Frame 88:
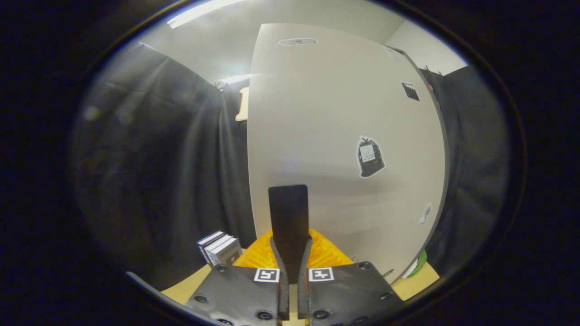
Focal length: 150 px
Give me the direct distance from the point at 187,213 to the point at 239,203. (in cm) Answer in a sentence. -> The direct distance between the point at 187,213 and the point at 239,203 works out to 33.2 centimeters.
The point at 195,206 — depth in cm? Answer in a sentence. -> The z-distance from the camera to the point at 195,206 is 67.5 centimeters.
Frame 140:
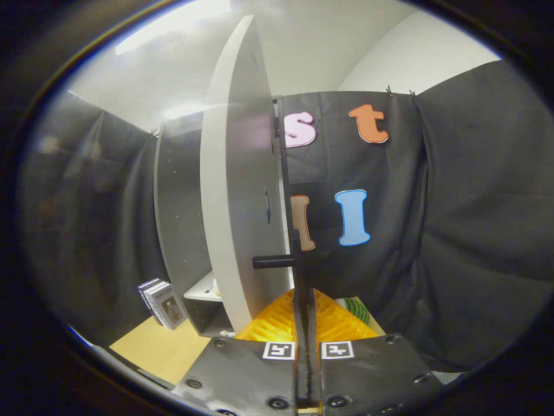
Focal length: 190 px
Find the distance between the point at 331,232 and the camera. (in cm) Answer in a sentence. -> Looking through the camera, the point at 331,232 is about 92.1 centimeters away.
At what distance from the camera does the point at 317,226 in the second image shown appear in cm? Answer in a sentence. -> By my estimate, the point at 317,226 in the second image shown is 93.6 centimeters from the camera.
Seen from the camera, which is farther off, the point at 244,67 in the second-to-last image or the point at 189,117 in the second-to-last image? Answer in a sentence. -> Of the point at 244,67 in the second-to-last image and the point at 189,117 in the second-to-last image, the more distant from the viewpoint is the point at 244,67 in the second-to-last image.
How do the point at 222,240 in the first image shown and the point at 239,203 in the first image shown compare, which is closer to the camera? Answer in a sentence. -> From the camera's viewpoint, the closer of the point at 222,240 in the first image shown and the point at 239,203 in the first image shown is the point at 222,240 in the first image shown.
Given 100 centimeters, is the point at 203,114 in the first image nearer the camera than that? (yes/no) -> Yes.
